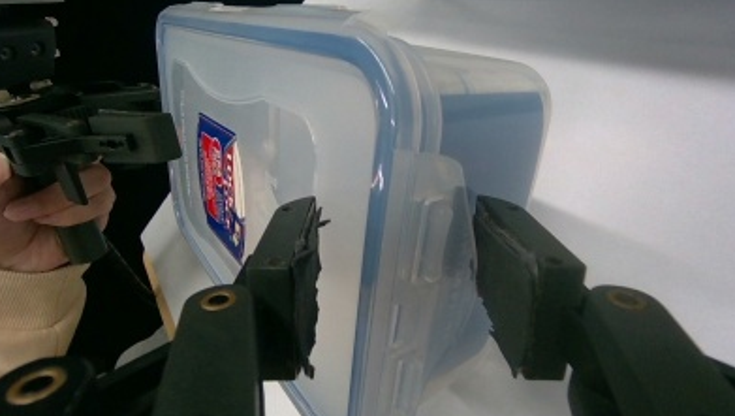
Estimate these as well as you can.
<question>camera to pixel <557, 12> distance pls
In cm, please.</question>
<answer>21.0 centimetres</answer>
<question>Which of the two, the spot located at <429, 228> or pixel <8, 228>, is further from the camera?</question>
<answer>pixel <8, 228></answer>
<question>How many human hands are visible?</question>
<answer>Just one.</answer>
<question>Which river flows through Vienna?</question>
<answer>The Danube flows through Vienna.</answer>
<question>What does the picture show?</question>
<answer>A black gripper is positioned around the edge of a clear plastic container with a blue-rimmed lid, while a hand holds a black device on the left.</answer>
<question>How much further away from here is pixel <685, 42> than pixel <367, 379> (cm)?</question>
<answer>7.2 centimetres</answer>
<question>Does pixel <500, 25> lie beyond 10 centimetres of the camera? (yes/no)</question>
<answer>yes</answer>
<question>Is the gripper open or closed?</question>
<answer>It's open.</answer>
